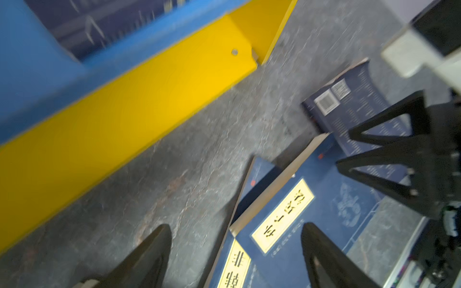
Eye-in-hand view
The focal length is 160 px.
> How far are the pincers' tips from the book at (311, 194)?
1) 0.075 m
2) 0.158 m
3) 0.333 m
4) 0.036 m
2
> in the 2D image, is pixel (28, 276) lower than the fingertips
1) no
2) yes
2
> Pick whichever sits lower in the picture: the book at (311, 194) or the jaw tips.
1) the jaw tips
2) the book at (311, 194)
1
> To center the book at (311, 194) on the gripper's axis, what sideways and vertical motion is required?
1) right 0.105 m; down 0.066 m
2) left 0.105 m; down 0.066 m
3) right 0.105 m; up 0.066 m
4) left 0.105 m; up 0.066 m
1
